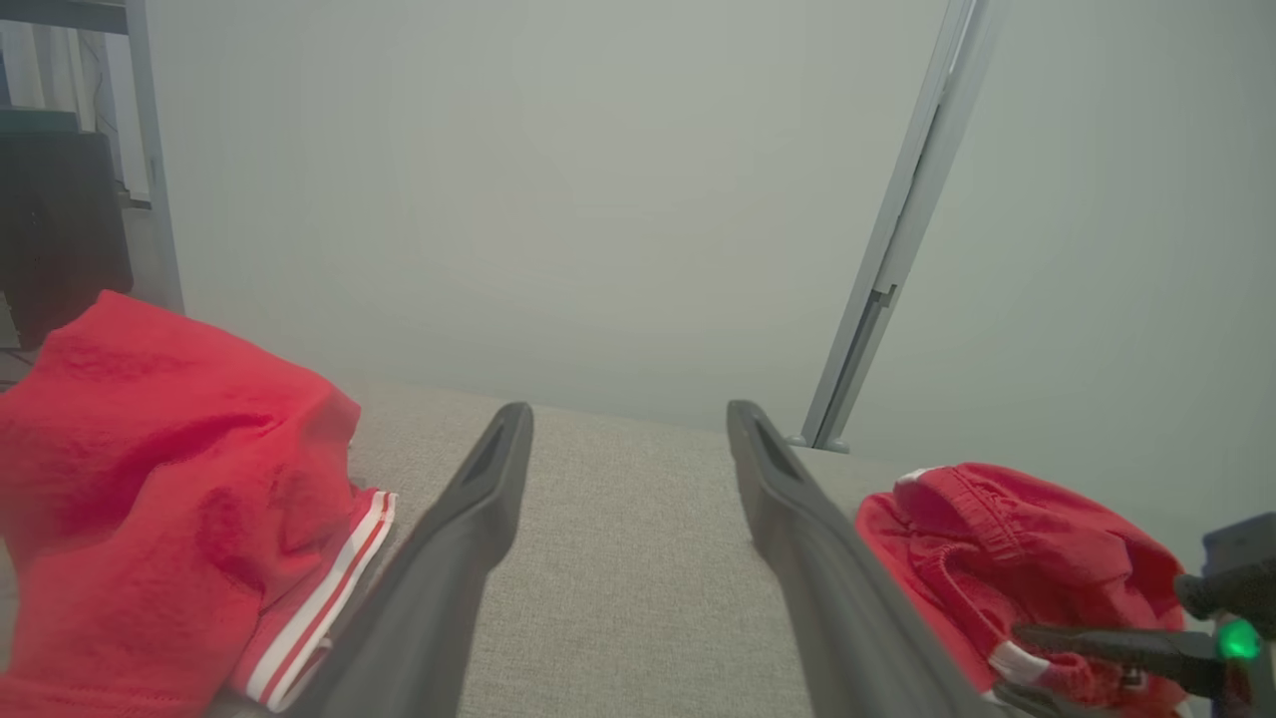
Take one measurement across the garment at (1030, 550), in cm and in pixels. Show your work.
Physical size: about 10.6 cm
Edge pixels: (1008, 677), (1043, 481)
Size in pixels = sqrt((1043 - 1008)^2 + (677 - 481)^2) = 199 px
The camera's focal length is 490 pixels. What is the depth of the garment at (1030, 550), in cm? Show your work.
Depth = focal length * physical size / size in pixels = 490 * 10.6 / 199 = 26.1 cm
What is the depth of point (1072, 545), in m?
0.241
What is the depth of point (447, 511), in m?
0.076
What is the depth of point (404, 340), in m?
0.715
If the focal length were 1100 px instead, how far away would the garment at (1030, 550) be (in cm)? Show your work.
Depth = focal length * physical size / size in pixels = 1100 * 10.6 / 199 = 58.6 cm
